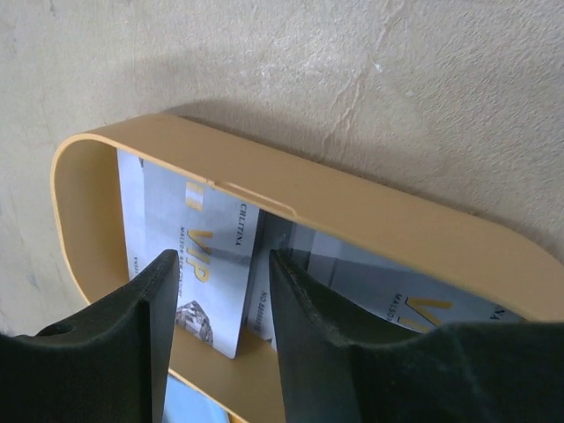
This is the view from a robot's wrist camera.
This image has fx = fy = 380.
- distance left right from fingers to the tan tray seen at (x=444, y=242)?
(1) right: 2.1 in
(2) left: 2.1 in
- (1)
